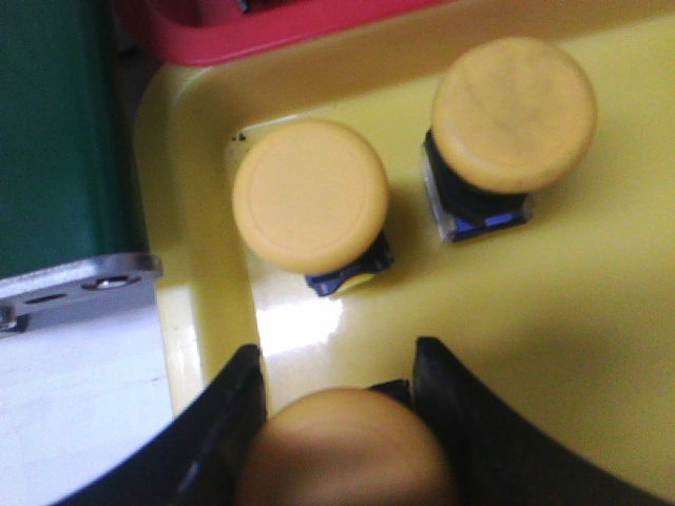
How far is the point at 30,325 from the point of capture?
0.699 ft

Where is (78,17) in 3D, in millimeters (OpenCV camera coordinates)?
(-75, -65, 153)

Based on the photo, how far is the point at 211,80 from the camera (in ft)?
0.623

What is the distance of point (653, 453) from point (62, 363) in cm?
22.1

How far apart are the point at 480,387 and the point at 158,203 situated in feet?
0.426

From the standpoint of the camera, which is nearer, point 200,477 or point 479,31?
point 200,477

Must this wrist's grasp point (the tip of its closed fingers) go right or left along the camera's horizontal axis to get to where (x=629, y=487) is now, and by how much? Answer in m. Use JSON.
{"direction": "right", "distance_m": 0.032}

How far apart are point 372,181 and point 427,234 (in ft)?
0.257

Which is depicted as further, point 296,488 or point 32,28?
point 32,28

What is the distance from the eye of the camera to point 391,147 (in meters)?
0.207

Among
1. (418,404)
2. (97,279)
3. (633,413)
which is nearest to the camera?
(418,404)

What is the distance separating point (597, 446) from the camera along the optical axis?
181mm

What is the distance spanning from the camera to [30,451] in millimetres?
204

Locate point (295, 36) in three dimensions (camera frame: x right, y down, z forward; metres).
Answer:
(-0.014, -0.072, 0.184)

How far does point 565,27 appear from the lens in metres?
0.199

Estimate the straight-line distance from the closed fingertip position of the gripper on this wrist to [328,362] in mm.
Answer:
80

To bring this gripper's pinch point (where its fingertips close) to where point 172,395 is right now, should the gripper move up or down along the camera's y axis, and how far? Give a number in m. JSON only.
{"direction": "down", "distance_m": 0.019}

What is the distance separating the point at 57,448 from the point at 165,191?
0.366 feet

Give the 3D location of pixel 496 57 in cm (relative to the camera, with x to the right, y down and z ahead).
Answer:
(4.0, -4.5, 12.9)

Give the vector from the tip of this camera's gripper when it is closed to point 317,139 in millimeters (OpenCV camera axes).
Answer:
(-7, -57, 13)

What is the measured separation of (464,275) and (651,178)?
0.254 feet

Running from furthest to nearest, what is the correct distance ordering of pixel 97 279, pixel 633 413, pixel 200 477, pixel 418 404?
pixel 633 413, pixel 97 279, pixel 418 404, pixel 200 477

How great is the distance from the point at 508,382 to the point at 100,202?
5.78 inches

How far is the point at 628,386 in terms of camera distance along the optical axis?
183 millimetres

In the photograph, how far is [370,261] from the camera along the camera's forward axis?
0.524ft

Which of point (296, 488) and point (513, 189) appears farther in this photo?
point (513, 189)

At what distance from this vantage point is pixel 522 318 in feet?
0.624
